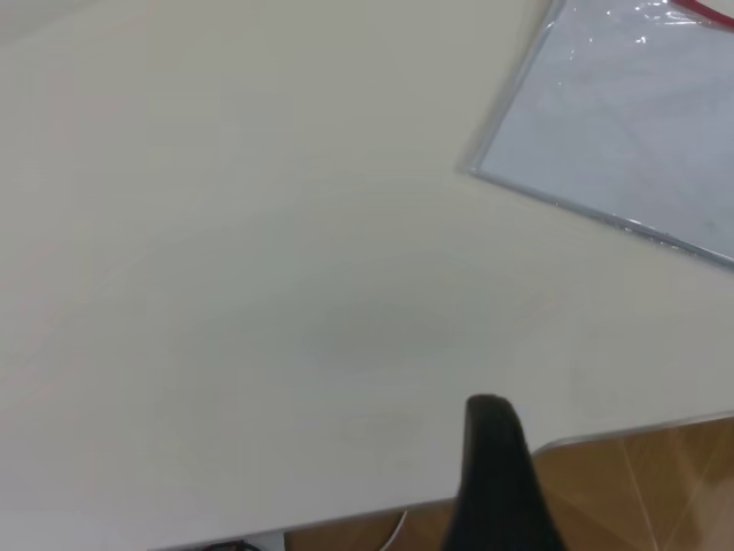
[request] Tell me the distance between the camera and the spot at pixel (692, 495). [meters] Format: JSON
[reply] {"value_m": 1.196}
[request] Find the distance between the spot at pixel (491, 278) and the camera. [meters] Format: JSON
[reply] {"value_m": 0.511}
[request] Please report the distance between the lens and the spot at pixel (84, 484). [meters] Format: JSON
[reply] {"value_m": 0.462}
